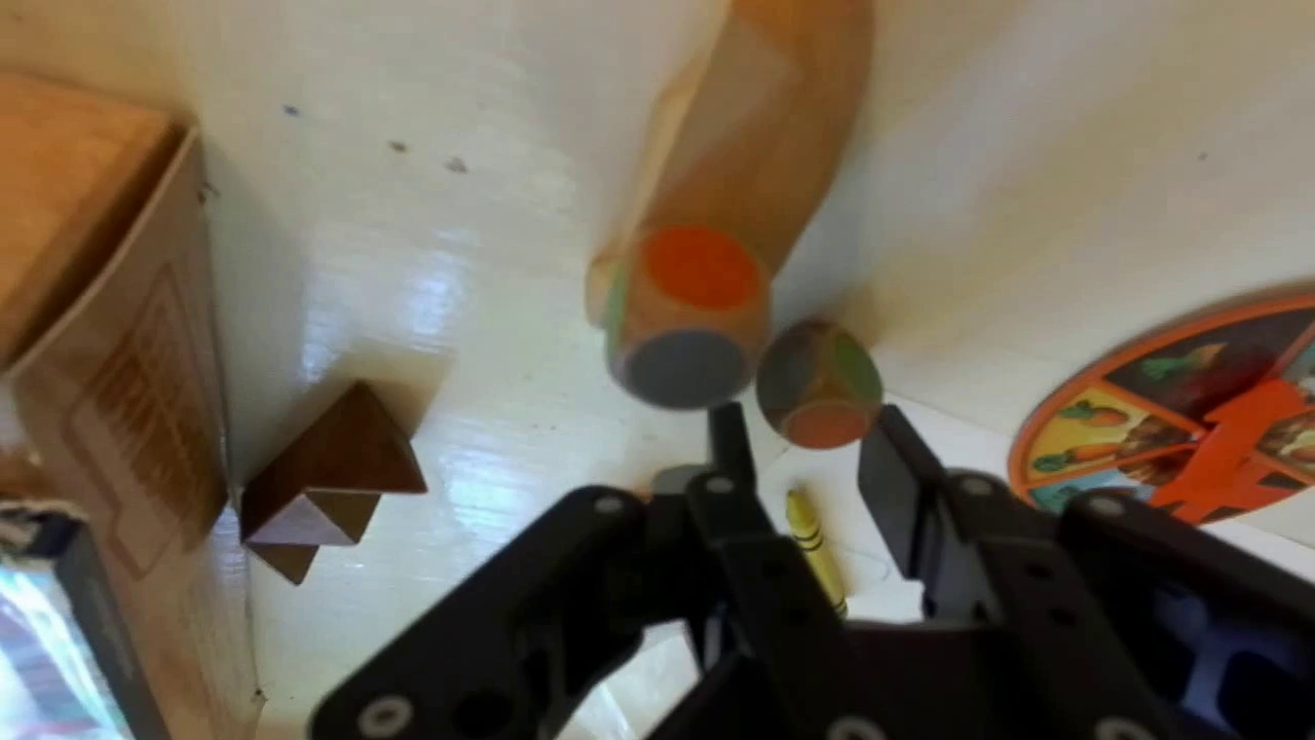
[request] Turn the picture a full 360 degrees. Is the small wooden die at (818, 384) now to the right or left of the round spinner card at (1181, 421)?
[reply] Left
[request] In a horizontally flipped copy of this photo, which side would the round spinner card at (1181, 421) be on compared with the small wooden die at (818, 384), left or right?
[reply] Left
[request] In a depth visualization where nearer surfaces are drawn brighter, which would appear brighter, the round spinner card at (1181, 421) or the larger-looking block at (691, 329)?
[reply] The larger-looking block
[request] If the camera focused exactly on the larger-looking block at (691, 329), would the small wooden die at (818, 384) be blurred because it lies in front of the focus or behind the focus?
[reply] Behind the focus
